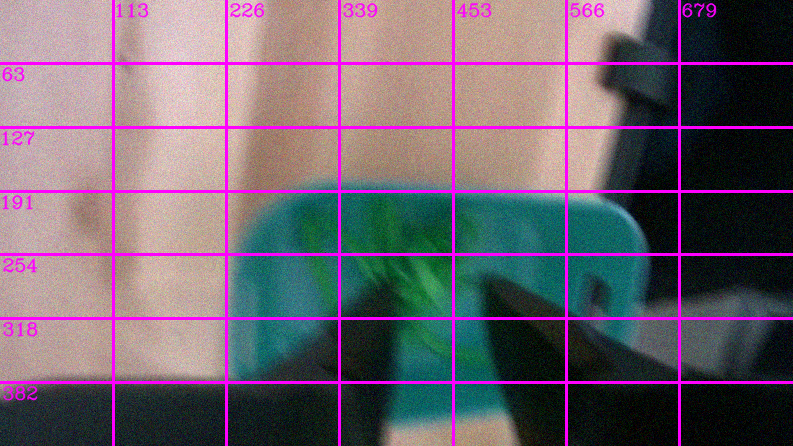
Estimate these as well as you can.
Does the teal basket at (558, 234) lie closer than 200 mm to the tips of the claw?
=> Yep.
